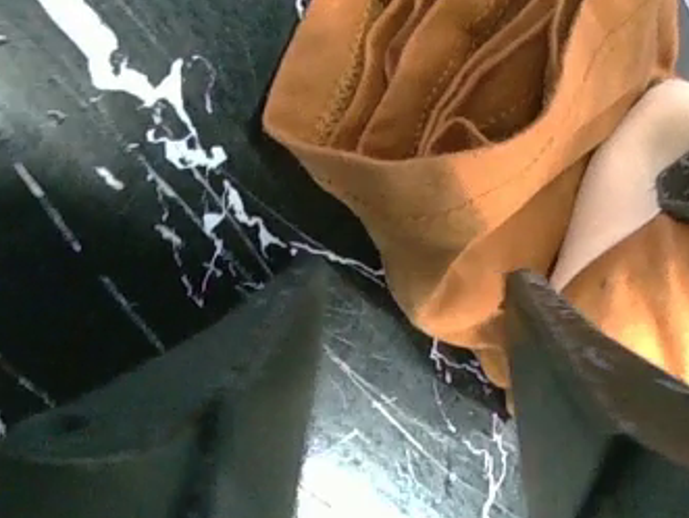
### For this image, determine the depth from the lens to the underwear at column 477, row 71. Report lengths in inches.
about 5.9 in

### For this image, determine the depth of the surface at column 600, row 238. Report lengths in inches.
about 6.7 in

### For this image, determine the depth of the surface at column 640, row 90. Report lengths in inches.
about 7.3 in

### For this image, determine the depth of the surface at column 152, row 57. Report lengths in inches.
about 5.1 in

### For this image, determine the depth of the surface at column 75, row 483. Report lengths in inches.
about 1.9 in

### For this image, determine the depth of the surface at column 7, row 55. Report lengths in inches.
about 4.6 in

